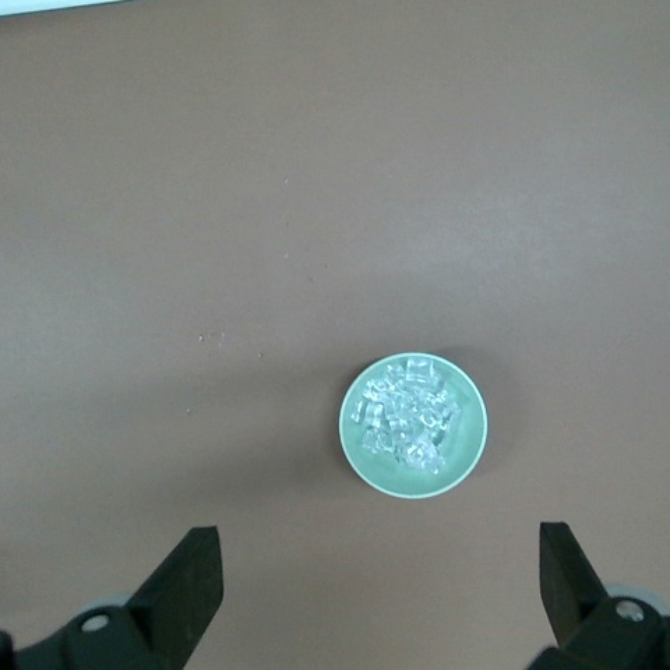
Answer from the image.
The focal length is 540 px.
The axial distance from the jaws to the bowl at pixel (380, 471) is 13 in.
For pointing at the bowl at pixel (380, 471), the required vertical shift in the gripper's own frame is down.
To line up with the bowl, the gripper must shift left.
